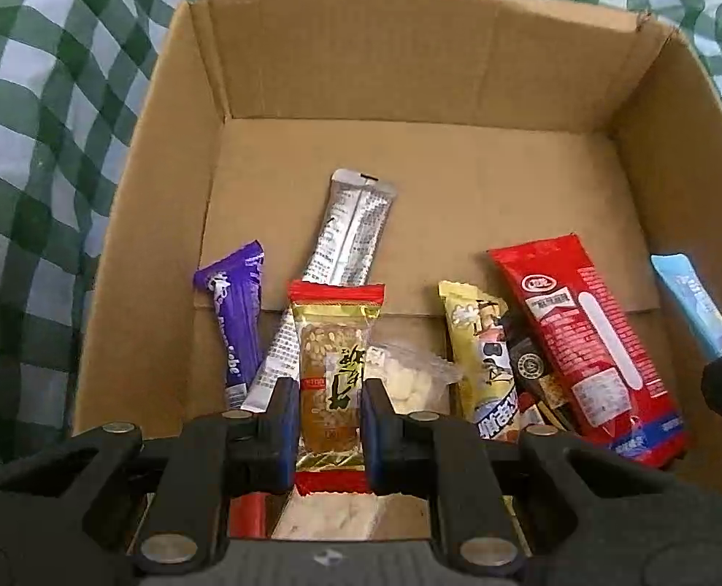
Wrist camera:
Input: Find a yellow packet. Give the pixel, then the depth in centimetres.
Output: (x=482, y=355), 24.6 centimetres
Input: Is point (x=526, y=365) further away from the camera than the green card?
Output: No green card in this image
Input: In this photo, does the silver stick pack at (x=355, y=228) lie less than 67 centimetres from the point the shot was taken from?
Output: Yes
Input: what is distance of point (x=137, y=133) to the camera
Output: 19.9 centimetres
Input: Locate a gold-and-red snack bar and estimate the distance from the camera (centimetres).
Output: (x=332, y=362), 15.1 centimetres
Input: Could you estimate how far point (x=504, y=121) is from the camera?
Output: 32.8 centimetres
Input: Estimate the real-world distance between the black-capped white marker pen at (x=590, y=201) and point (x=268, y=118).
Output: Not in this picture
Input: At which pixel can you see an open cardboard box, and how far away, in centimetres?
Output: (x=420, y=57), 28.3 centimetres
